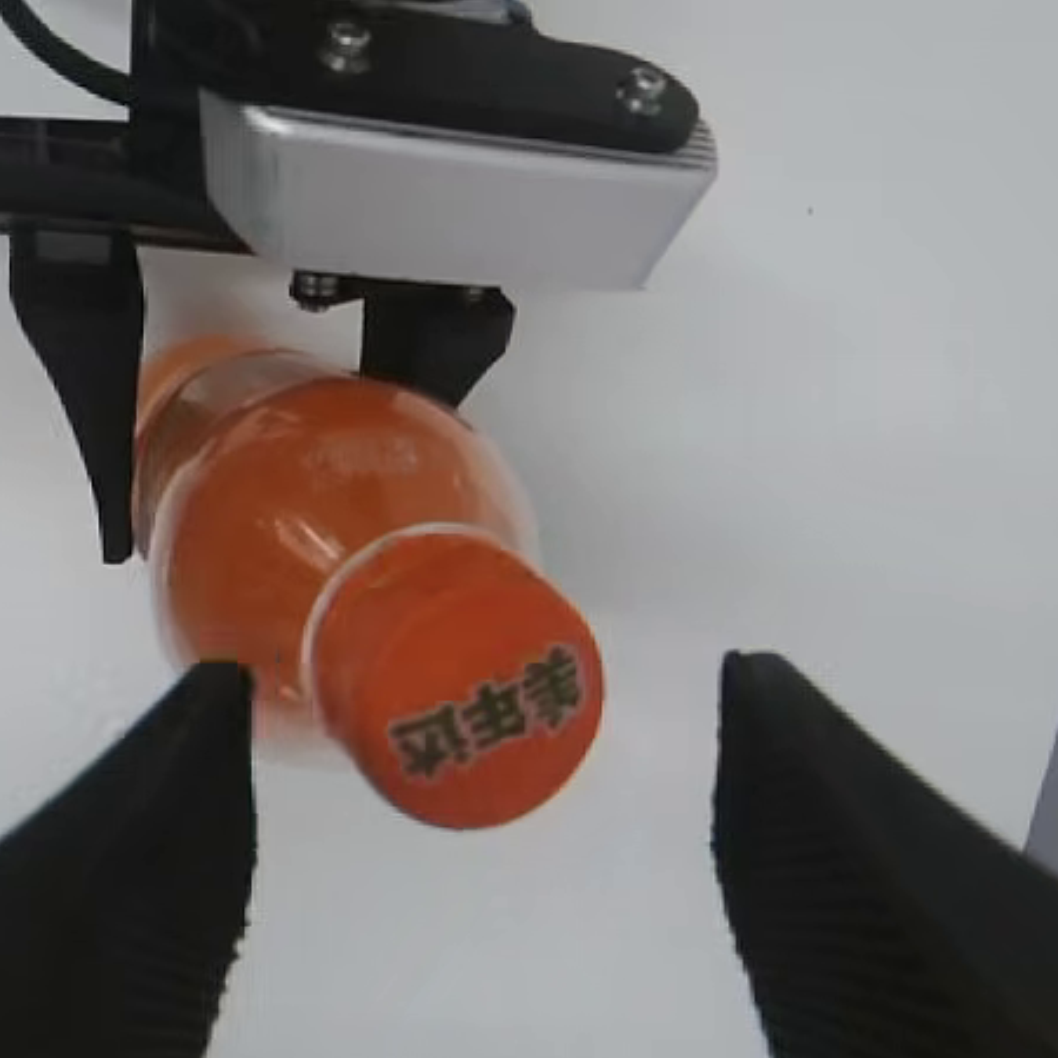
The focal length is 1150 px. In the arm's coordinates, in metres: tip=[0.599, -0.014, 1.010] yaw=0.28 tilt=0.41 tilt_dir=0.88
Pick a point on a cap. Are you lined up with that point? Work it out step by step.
Cap: pixel (459, 701)
Spot straight below the gripper: (492, 746)
Error right in the image ≈ -0.004 m
Error up in the image ≈ 0.005 m
Image right, in the arm's axes = (cos(yaw), sin(yaw)) = (cos(0.28), sin(0.28)) = (0.961, 0.276)
Image up, in the arm's axes = (-sin(yaw), cos(yaw)) = (-0.276, 0.961)
Move = error right · image right + error up · image up = -0.004 · (0.961, 0.276) + 0.005 · (-0.276, 0.961) = (-0.005, 0.004) m
Target = tip + move = (0.599, -0.014) + (-0.005, 0.004) = (0.594, -0.010) m
Length of the move = √((-0.005)² + 0.004²) = 0.006 m
Lined up (within 0.02 m)? 0.006 < 0.02, so yes
